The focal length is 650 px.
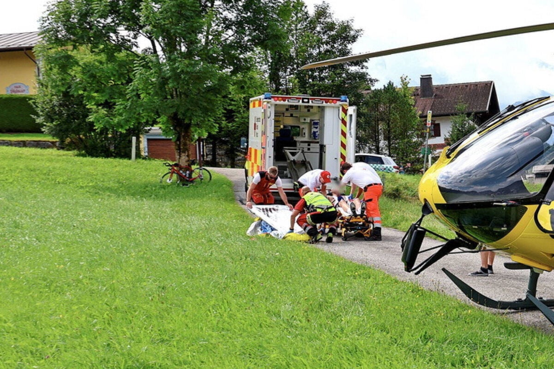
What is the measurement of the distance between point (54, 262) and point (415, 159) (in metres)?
31.5

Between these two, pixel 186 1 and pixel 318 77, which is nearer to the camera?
pixel 186 1

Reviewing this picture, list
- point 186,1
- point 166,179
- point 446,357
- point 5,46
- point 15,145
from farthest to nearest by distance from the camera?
point 5,46, point 15,145, point 166,179, point 186,1, point 446,357

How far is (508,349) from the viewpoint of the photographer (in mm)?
5250

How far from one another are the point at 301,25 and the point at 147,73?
21750mm

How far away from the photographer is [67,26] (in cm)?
1975

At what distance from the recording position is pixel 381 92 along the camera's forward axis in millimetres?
38531

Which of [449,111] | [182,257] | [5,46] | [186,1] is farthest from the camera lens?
[449,111]

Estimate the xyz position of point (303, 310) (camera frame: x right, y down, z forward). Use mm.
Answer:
(257, 1216, 6285)

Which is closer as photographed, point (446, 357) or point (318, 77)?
point (446, 357)

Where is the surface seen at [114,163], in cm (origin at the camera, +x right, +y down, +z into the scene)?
(-681, -88, 2728)

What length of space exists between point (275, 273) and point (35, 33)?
43.6 meters

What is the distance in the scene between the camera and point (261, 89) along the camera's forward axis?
2356 centimetres

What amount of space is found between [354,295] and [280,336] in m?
1.49

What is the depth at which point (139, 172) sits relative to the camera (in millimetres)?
24891

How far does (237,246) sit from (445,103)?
49.8 m

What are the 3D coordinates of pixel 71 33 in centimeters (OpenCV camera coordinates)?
(-627, -462, 1986)

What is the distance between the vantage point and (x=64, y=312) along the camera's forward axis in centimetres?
628

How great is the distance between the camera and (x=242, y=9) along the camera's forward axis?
20.9 m

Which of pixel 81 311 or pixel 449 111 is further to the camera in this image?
pixel 449 111

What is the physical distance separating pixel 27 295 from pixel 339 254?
4.96 metres

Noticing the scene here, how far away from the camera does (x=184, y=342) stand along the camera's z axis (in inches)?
216

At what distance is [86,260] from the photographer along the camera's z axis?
27.8 ft
